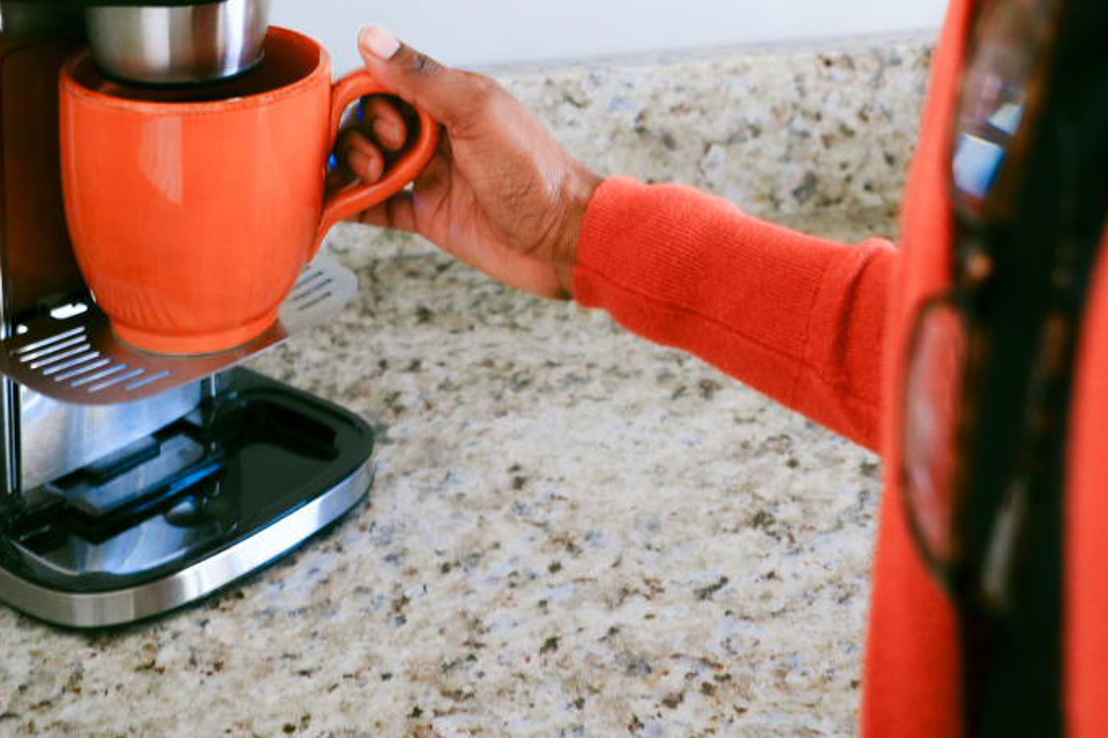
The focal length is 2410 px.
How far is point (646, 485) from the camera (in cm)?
95.5
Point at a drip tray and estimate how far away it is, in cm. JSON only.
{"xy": [159, 508], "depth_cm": 87.9}
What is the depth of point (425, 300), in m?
1.099
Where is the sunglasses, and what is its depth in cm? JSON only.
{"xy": [962, 305], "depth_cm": 56.2}
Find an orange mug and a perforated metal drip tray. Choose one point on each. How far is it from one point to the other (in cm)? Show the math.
Orange mug: pixel (210, 190), depth ≈ 78.3 cm
Perforated metal drip tray: pixel (137, 373), depth ≈ 82.7 cm
Offset in the image plane ≈ 7.0 cm
Depth offset = 82.7 - 78.3 = 4.4 cm
Total distance = sqrt(offset in the image plane^2 + depth offset^2) = sqrt(7.0^2 + 4.4^2) = 8.3 cm
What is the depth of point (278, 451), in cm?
93.1
